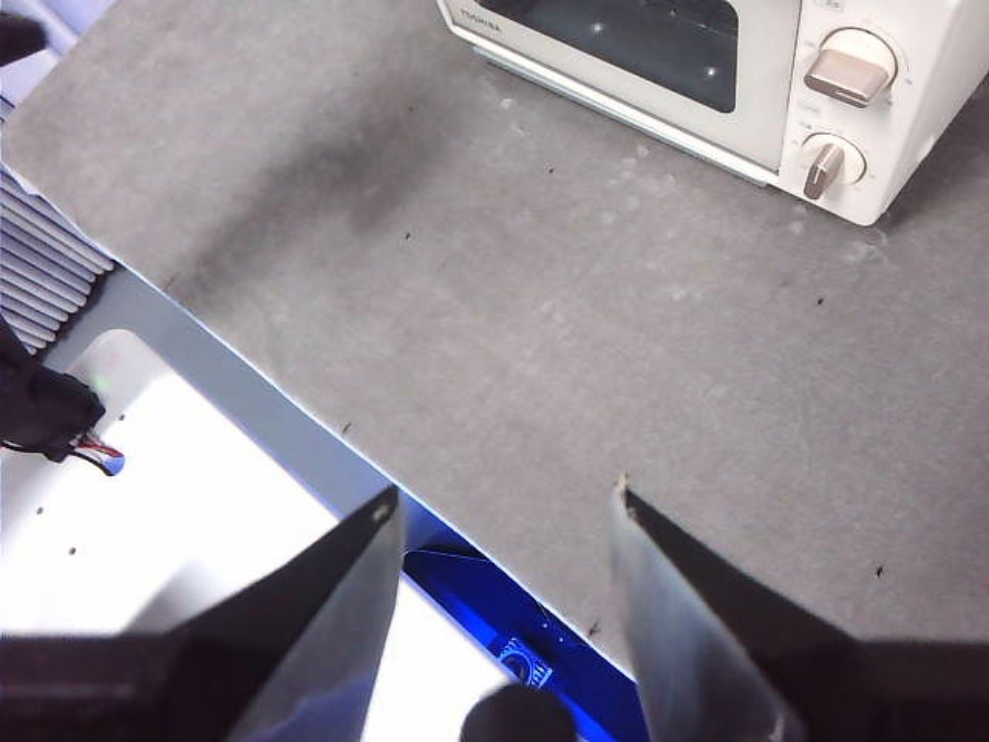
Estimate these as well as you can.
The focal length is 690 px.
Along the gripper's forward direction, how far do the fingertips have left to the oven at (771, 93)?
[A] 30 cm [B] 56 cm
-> A
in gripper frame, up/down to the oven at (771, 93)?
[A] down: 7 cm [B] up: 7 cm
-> B
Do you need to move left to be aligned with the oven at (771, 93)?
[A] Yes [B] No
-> B
